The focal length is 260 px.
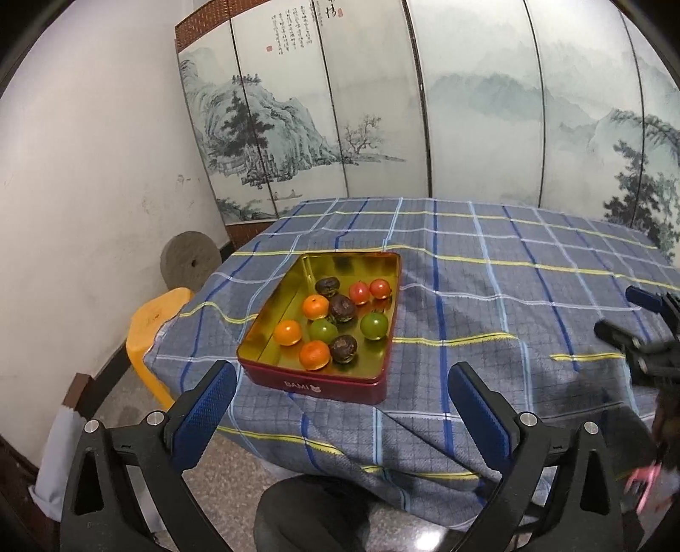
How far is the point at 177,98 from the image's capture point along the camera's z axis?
45.96 inches

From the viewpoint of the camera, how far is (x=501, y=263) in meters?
0.42

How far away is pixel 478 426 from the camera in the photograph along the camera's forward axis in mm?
73

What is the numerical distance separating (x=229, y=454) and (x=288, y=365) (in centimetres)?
78.3

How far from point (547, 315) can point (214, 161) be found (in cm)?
187.0

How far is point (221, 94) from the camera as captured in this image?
1.13 meters

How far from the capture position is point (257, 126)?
4.048ft

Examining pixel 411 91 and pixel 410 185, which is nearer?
pixel 411 91

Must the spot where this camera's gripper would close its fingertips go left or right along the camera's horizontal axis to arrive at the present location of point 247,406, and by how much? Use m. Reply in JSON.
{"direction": "left", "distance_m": 0.111}

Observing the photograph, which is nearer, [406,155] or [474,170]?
[474,170]

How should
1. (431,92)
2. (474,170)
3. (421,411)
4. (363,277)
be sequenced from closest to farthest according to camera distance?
(421,411)
(363,277)
(431,92)
(474,170)

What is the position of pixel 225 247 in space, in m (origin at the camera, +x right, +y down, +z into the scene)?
(-0.897, -0.312, 1.883)

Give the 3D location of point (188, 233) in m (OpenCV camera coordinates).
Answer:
(-0.999, -0.359, 1.489)

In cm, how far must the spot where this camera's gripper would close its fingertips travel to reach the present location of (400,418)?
16.0

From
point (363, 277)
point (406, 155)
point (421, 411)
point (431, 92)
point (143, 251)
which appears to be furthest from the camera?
point (143, 251)

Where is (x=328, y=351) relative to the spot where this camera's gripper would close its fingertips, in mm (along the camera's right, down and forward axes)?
(-14, 42, 177)

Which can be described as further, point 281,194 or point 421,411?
point 281,194

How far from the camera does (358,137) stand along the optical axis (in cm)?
109.6

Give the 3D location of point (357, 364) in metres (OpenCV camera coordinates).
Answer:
(0.021, 0.094, 0.312)

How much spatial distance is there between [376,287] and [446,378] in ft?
0.56

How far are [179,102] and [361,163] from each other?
4.524 feet

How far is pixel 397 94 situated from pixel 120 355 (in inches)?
79.00

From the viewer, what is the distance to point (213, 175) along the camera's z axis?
1.55m

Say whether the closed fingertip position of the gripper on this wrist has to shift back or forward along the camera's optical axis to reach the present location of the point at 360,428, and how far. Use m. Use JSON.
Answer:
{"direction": "forward", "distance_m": 0.112}

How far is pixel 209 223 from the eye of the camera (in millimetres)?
1718

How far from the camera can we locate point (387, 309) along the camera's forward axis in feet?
1.25

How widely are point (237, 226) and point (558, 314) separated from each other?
6.260 ft
